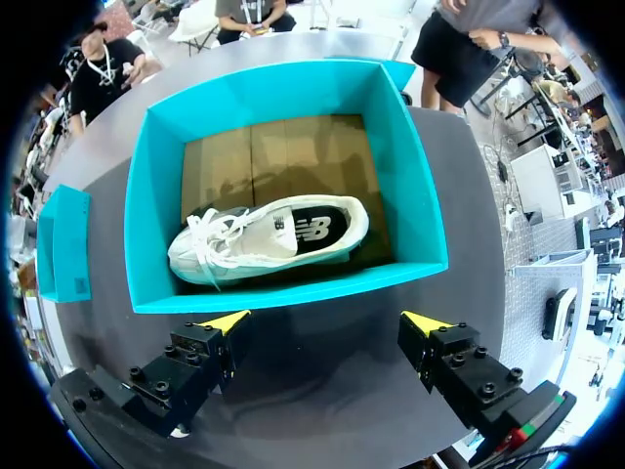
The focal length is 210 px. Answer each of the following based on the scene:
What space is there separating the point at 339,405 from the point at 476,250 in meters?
0.418

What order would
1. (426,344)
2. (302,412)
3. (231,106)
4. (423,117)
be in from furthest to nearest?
(423,117), (302,412), (231,106), (426,344)

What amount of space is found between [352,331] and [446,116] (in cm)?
53.1

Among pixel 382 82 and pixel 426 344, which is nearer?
pixel 426 344

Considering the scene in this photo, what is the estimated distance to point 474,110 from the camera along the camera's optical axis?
136.1 cm

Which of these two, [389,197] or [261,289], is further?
[389,197]

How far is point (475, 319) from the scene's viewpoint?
33.9cm

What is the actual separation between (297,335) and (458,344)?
0.946ft

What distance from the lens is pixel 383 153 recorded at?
0.295m

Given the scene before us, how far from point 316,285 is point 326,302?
0.110 metres

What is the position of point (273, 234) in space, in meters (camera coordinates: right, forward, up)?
(-0.059, 0.226, 0.007)

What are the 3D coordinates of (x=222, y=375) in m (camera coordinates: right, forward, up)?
(-0.044, 0.064, -0.057)

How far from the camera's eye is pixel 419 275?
191 mm

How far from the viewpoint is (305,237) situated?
273 millimetres

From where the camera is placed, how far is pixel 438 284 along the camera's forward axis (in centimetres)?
33.6

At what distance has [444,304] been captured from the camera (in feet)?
1.095

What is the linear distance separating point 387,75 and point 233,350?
337 mm

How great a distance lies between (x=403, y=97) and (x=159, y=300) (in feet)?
3.869

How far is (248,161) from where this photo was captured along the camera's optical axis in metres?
0.316

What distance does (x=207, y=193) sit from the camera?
30.5 cm

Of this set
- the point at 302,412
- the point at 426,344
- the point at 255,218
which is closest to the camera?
the point at 426,344

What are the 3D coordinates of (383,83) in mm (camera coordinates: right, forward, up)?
(82, 225, 226)
